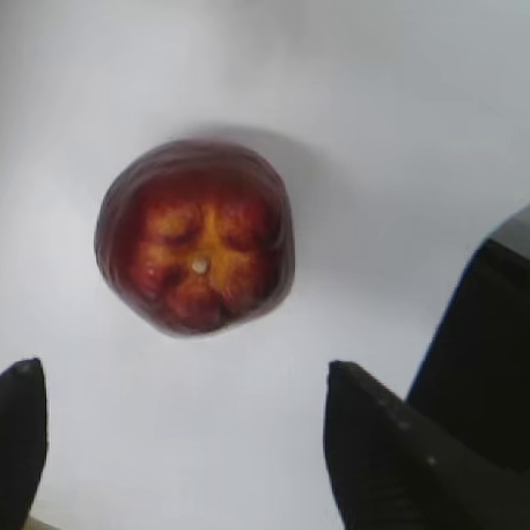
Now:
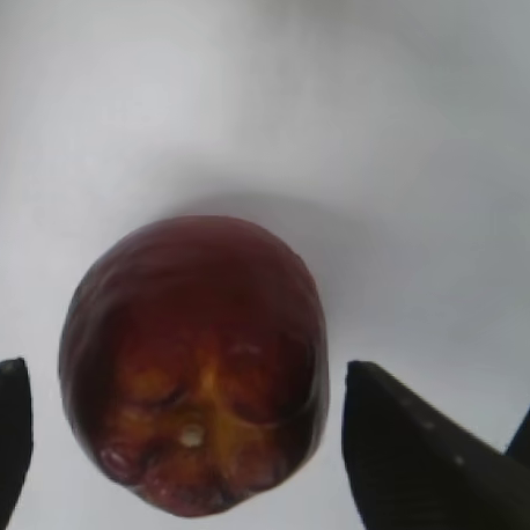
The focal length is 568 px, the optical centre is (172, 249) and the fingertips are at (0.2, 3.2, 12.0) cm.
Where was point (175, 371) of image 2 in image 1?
[188, 217]
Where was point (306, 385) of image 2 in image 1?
[275, 230]
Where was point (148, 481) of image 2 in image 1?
[168, 300]
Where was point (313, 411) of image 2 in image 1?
[281, 252]
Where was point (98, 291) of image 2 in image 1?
[128, 181]
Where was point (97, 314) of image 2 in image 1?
[128, 193]
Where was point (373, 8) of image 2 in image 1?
out of view
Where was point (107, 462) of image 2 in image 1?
[140, 284]
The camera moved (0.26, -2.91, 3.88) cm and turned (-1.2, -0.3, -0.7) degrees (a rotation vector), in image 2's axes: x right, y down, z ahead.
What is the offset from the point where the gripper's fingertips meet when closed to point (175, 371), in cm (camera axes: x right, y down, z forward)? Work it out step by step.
In image 1: (188, 217)
Lens distortion: small
Without the rotation = (188, 217) rotated by (1.2, 0.3, 0.7) degrees = (191, 205)
Disparity in y = 205 − 371 = -166 px
Pixels from centre = 205 − 249 = -44 px
Depth = (focal length × move down − pixels from centre × move ahead) / disparity = (568 × (-2.91) − (-44) × 3.88) / (-166) = (-1652.88 − (-170.72)) / (-166) = -1482.16 / (-166) = 8.9 cm
Right of the camera = (x − centre x) × depth / focal length = (175 − 172) × 8.9 / 568 = 0.0 cm
Down from the camera = (y − centre y) × depth / focal length = (371 − 249) × 8.9 / 568 = 1.9 cm
From the fingertips = (right, down, depth) − fingertips = (0.0, 1.9, 8.9) − (0.2, 3.2, 12.0) = (-0.2, -1.3, -3.1) cm
Between the fingers? no
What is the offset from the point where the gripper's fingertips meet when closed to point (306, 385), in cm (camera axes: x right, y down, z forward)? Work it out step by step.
In image 1: (275, 230)
Lens distortion: small
Without the rotation = (275, 230) rotated by (1.2, 0.3, 0.7) degrees = (278, 219)
Disparity in y = 219 − 385 = -166 px
Pixels from centre = 219 − 249 = -30 px
Depth = (focal length × move down − pixels from centre × move ahead) / disparity = (568 × (-2.91) − (-30) × 3.88) / (-166) = (-1652.88 − (-116.4)) / (-166) = -1536.48 / (-166) = 9.3 cm
Right of the camera = (x − centre x) × depth / focal length = (306 − 172) × 9.3 / 568 = 2.2 cm
Down from the camera = (y − centre y) × depth / focal length = (385 − 249) × 9.3 / 568 = 2.2 cm
From the fingertips = (right, down, depth) − fingertips = (2.2, 2.2, 9.3) − (0.2, 3.2, 12.0) = (2.0, -1.0, -2.7) cm
Between the fingers? no
